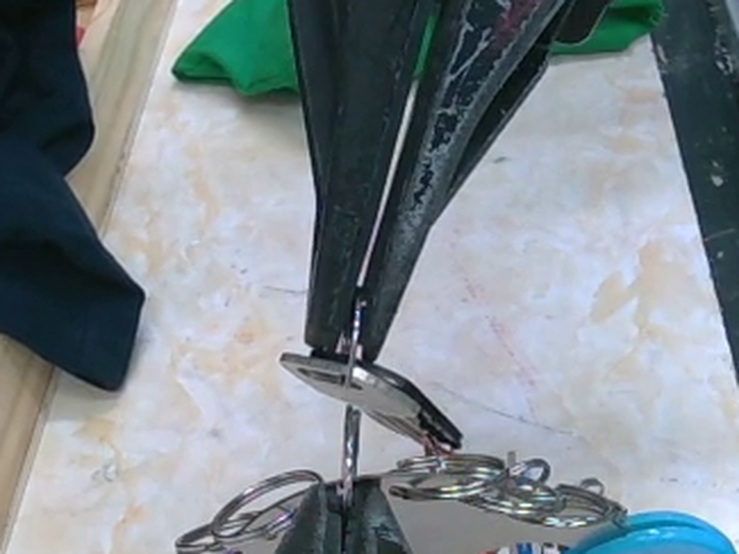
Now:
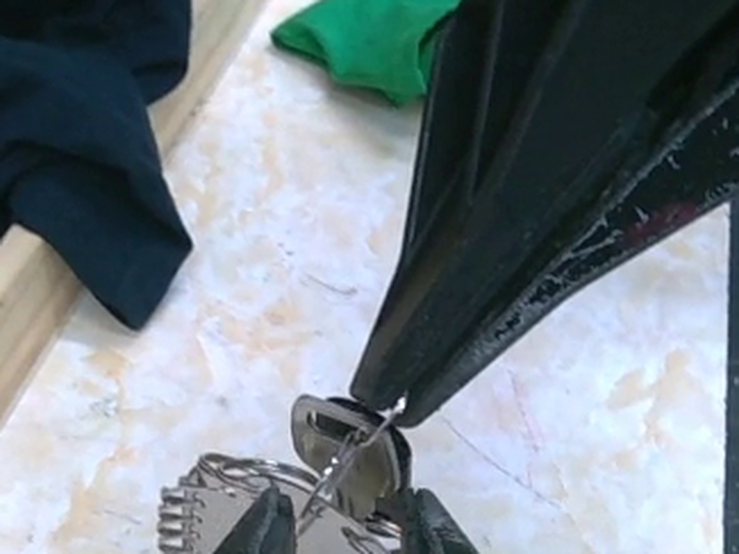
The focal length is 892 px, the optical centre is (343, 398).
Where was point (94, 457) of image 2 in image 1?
[107, 524]
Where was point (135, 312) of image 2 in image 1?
[108, 373]
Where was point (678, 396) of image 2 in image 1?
[662, 287]
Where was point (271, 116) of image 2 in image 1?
[193, 148]
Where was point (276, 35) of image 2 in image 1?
[177, 70]
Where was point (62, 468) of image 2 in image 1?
[80, 544]
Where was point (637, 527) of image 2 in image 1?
[655, 429]
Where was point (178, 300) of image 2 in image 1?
[148, 350]
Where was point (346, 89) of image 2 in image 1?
[257, 99]
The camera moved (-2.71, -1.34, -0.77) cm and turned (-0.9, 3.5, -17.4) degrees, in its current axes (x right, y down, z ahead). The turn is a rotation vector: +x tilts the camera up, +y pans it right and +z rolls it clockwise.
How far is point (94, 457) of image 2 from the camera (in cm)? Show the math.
In image 1: (107, 524)
Lens distortion: small
Without the rotation = (107, 524) rotated by (0.9, -3.5, 17.4) degrees = (23, 426)
Shift in x = 23 - 94 = -71 px
Pixels from centre = 23 - 343 = -320 px
Depth = (focal length * move right - pixels from centre * move ahead) / shift = (892 * (-2.71) - (-320) * (-0.77)) / (-71) = (-2417.32 - 246.4) / (-71) = -2663.72 / (-71) = 37.5 cm
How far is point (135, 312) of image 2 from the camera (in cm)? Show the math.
In image 1: (108, 373)
Lens distortion: small
Without the rotation = (108, 373) rotated by (0.9, -3.5, 17.4) degrees = (70, 280)
Shift in x = 70 - 135 = -65 px
Pixels from centre = 70 - 343 = -273 px
Depth = (focal length * move right - pixels from centre * move ahead) / shift = (892 * (-2.71) - (-273) * (-0.77)) / (-65) = (-2417.32 - 210.21) / (-65) = -2627.53 / (-65) = 40.4 cm
